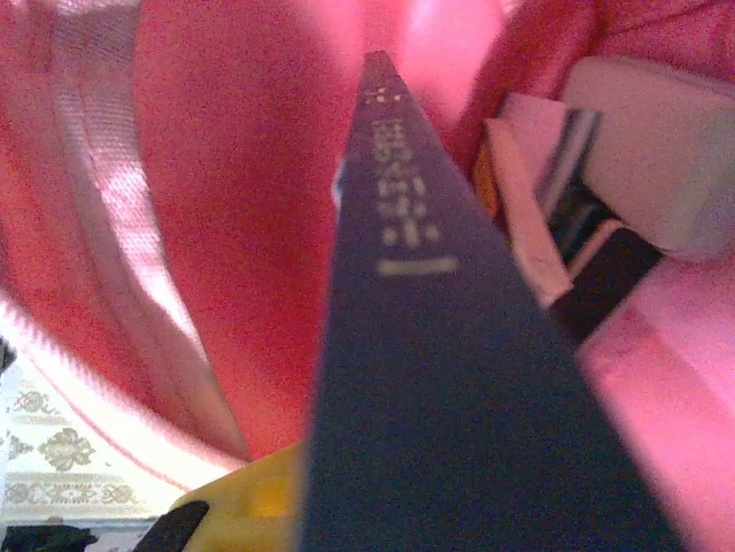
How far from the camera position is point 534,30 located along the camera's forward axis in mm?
258

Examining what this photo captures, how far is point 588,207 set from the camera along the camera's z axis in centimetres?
22.2

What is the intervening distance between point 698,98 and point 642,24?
6.5 centimetres

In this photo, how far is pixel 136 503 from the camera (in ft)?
2.011

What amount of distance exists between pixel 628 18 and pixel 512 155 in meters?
0.083

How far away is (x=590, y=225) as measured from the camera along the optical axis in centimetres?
22.2

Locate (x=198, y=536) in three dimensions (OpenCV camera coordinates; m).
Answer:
(-0.022, 0.032, 0.055)

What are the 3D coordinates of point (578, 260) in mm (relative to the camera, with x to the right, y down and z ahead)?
(105, -8, 226)

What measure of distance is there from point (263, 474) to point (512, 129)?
25.5 centimetres

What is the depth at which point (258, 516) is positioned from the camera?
0.060 meters

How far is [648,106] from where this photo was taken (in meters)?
0.183

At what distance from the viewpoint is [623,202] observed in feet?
0.648

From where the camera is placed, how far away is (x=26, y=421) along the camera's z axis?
21.79 inches

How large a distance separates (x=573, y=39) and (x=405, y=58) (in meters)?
0.095

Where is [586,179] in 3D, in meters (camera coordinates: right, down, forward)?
(0.108, -0.048, 0.223)

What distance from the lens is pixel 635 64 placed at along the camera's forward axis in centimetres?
19.8
